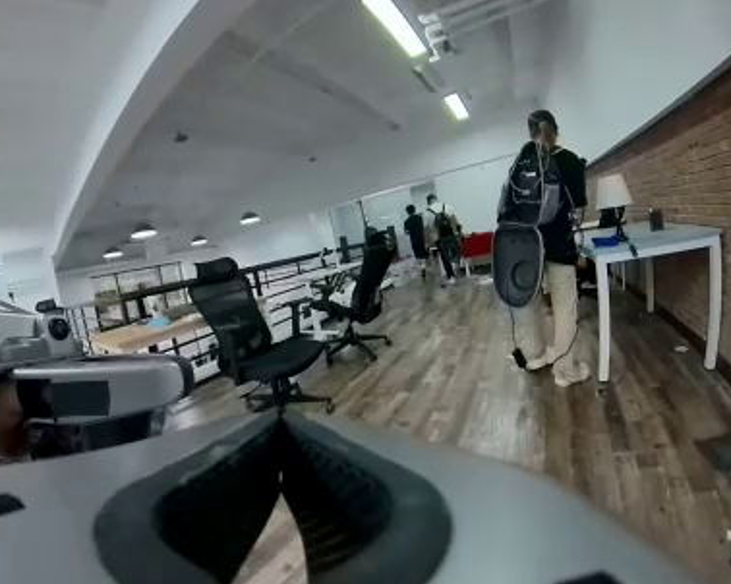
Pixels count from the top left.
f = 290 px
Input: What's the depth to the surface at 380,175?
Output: approximately 5.534 meters
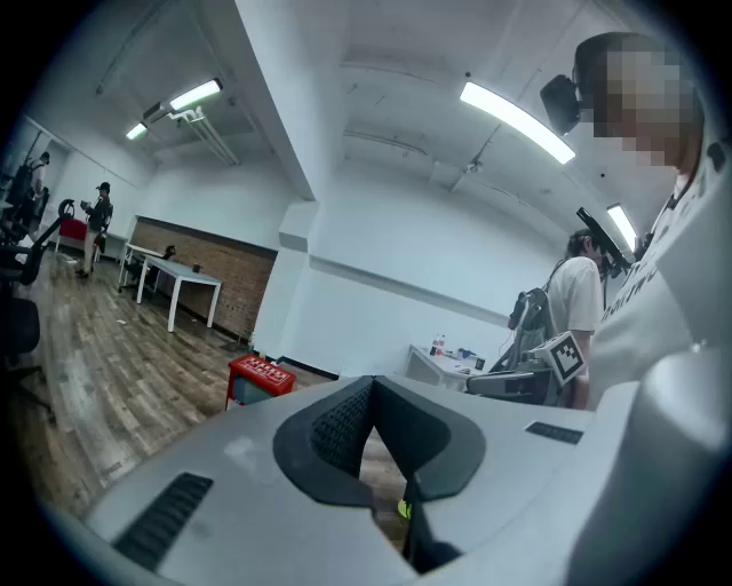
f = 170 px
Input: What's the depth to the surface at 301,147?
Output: approximately 1.254 meters
